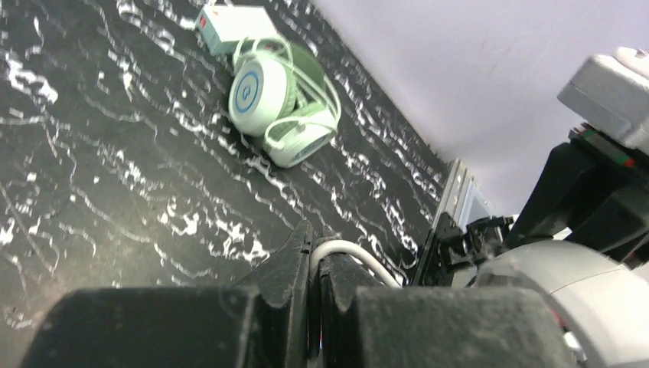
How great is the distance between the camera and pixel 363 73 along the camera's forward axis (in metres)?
0.708

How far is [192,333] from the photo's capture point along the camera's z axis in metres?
0.031

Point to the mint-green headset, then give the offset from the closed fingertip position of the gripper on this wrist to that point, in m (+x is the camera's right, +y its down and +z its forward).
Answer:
(279, 99), offset (-0.044, -0.123, 0.247)

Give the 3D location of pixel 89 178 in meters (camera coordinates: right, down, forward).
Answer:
(-0.226, -0.009, 0.322)

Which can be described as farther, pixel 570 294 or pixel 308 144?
pixel 308 144

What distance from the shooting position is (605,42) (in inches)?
21.92

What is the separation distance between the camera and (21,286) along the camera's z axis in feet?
0.871

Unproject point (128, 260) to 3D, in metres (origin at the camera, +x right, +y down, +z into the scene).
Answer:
(-0.184, 0.071, 0.318)

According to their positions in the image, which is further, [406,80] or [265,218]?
[406,80]

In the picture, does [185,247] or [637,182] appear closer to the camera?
[637,182]

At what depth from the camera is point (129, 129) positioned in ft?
1.194

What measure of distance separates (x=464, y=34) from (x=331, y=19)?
27.4 cm

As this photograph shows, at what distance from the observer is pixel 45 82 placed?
0.330 meters

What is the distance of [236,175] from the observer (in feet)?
1.401

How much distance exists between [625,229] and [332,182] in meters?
0.381

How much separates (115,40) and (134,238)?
243mm

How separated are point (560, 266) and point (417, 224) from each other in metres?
0.452

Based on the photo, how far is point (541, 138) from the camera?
699mm
